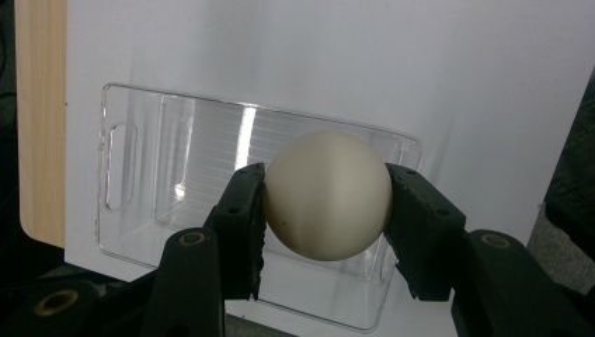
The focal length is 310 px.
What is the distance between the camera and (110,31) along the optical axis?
0.33m

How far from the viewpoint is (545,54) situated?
250 millimetres

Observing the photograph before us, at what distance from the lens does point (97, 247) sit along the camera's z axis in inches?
15.49

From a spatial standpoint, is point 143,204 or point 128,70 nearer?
point 128,70

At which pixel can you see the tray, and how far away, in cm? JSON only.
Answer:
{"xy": [132, 160], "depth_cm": 35.3}

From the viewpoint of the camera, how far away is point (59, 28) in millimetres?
344

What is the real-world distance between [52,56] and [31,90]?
6.5cm

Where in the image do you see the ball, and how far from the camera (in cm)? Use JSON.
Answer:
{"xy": [326, 194], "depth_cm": 7.4}

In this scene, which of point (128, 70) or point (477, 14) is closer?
point (477, 14)

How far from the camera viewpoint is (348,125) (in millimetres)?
295

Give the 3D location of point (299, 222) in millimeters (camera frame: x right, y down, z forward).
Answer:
(0, 13, 76)

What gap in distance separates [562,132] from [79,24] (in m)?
0.49

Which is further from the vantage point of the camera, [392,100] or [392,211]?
[392,100]

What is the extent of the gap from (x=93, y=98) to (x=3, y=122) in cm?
142.3

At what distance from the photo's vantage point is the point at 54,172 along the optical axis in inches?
15.53

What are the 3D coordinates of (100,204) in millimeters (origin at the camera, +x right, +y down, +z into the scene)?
(-245, 44, 375)

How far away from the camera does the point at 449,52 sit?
0.867 ft

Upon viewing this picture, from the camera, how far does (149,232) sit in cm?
36.9

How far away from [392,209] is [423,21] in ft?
0.80
